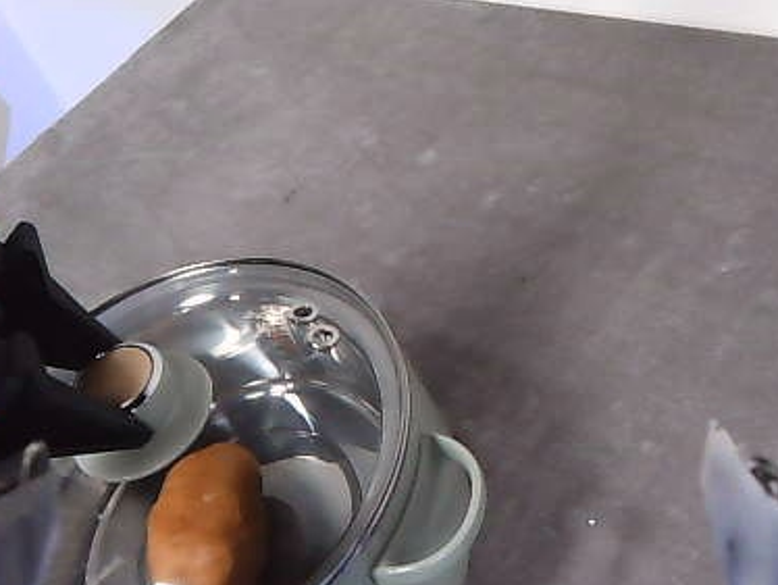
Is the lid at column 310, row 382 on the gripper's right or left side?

Left, as far as I can tell.

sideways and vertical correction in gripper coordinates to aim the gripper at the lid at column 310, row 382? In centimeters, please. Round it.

To line the gripper up with the lid at column 310, row 382 in its own frame, it should move 4 centimeters left and 17 centimeters down.

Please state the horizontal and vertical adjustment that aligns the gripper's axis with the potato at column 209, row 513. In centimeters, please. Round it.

In the tool frame, pointing the fingers straight at the potato at column 209, row 513 calls for a shift of 9 centimeters left and 20 centimeters down.

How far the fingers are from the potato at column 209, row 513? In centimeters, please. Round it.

The fingertips are 35 centimeters from the potato at column 209, row 513.

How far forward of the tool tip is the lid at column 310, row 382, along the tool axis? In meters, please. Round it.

0.36 meters from the fingertips.

